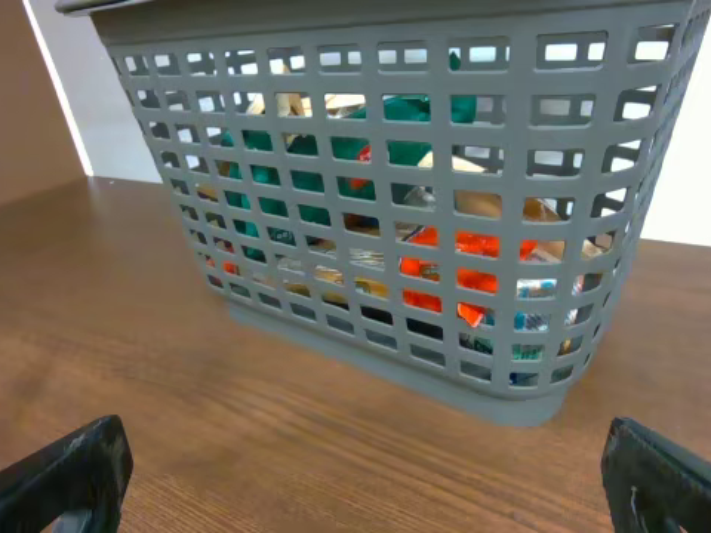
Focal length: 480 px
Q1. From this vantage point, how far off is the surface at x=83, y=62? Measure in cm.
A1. 89.3

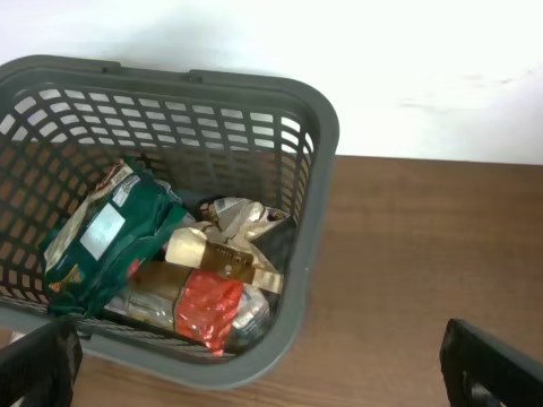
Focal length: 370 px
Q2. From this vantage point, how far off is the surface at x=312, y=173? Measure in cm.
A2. 34.0

